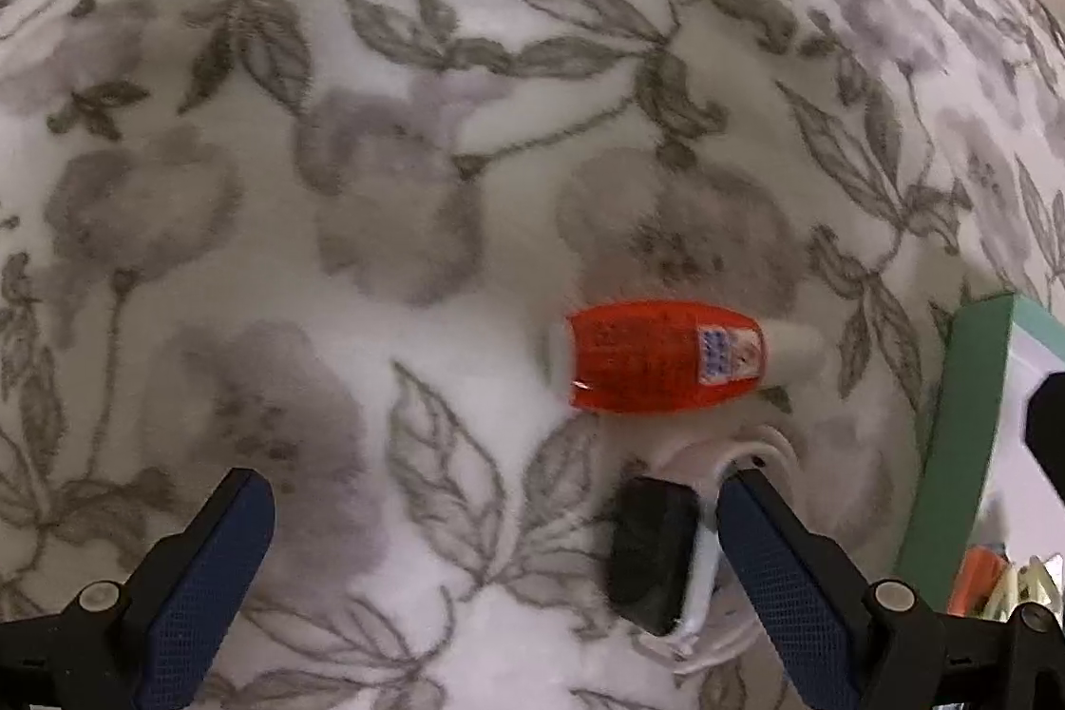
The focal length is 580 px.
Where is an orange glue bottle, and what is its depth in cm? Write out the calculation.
Position in the image: (628, 354)
Endpoints: (684, 300), (688, 408)
Size in the image = sqrt((688 - 684)^2 + (408 - 300)^2) = 108 px
True size ≈ 2.6 cm
Depth = focal length * true size / size in the image = 580 * 2.6 / 108 = 14.0 cm
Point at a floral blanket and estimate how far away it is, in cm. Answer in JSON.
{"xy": [206, 105], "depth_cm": 14.8}
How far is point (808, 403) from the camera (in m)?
0.15
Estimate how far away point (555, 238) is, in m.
0.15
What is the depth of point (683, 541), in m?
0.12
